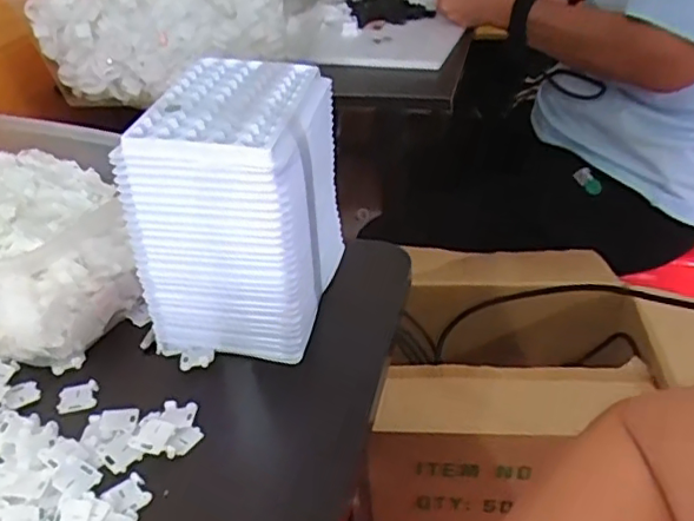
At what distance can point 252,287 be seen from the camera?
0.39 m

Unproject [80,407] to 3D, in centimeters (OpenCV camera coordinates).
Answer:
(-15.7, 8.6, 39.6)

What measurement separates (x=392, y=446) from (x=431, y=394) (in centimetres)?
6.2

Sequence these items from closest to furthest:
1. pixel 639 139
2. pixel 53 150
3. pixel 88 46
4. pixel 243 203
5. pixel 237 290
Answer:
1. pixel 243 203
2. pixel 237 290
3. pixel 53 150
4. pixel 88 46
5. pixel 639 139

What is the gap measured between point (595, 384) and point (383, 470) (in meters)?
0.21

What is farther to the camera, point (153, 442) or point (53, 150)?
point (53, 150)

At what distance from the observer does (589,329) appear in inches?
28.98

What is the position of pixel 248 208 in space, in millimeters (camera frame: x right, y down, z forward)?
(-53, -28, 358)

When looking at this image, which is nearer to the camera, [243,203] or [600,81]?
[243,203]

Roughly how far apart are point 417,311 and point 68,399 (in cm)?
42.3

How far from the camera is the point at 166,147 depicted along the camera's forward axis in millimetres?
348

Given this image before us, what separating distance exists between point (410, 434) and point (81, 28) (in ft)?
1.72

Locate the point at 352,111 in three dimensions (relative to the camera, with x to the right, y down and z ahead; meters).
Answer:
(0.007, -0.190, 0.856)

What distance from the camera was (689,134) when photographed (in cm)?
82.4

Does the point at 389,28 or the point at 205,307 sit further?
the point at 389,28

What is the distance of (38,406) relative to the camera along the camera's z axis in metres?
0.40

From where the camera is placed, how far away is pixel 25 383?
41.4cm

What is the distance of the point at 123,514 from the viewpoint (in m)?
0.33

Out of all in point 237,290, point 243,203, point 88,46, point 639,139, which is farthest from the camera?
point 639,139

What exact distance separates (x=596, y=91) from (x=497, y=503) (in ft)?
1.81

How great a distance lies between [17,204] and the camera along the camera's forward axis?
17.97 inches

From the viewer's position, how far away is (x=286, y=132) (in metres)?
0.36

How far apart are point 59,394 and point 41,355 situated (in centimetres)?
3.1
